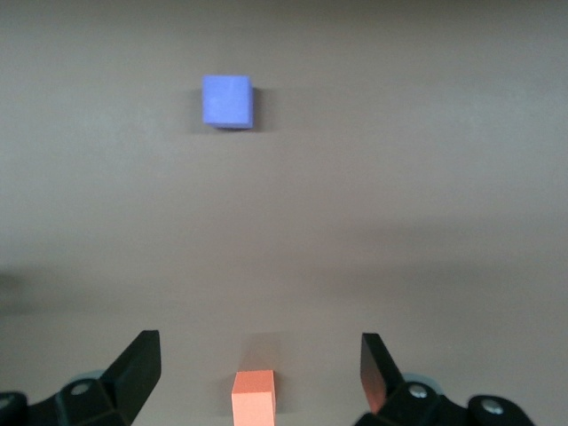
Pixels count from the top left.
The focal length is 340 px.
The blue block at (227, 93) sits 36.3 cm from the gripper's fingertips.
Measured from the fingertips, the orange block at (253, 395) is 41.0 cm away.
